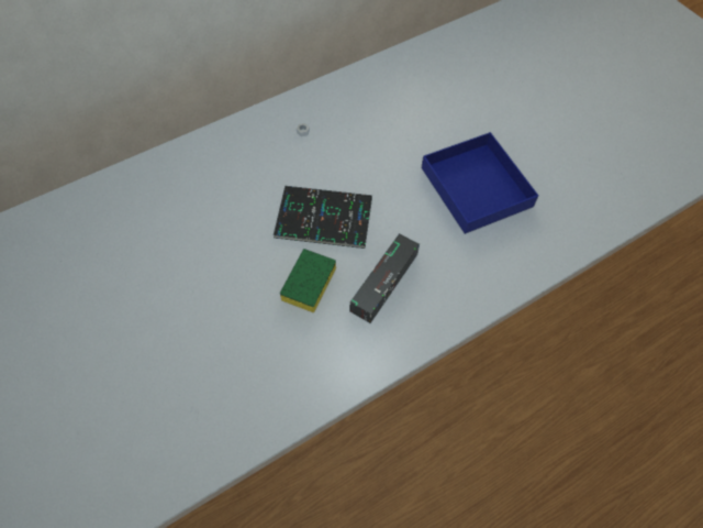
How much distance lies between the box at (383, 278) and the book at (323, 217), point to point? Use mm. 198
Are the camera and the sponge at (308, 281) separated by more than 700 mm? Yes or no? yes
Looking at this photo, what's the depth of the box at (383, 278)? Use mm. 1102
